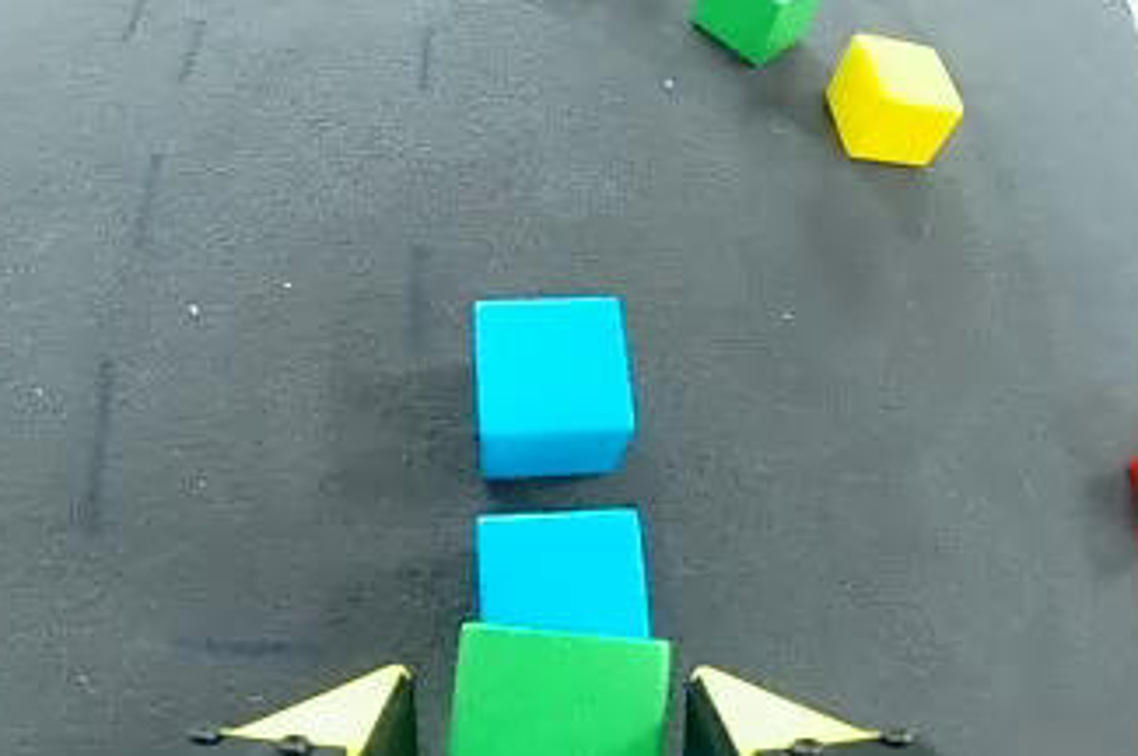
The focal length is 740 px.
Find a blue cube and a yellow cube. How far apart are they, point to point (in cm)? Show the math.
Blue cube: at (558, 418), depth ≈ 14.4 cm
Yellow cube: at (891, 96), depth ≈ 18.8 cm
Difference across the image ≈ 13.7 cm
Depth difference = 18.8 − 14.4 = 4.4 cm
Distance = √(difference across the image² + depth difference²) = √(13.7² + 4.4²) = 14.4 cm
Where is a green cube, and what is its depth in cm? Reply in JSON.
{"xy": [558, 715], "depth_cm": 9.2}
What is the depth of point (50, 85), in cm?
20.9
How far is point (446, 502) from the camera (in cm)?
16.6
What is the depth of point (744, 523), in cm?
16.9
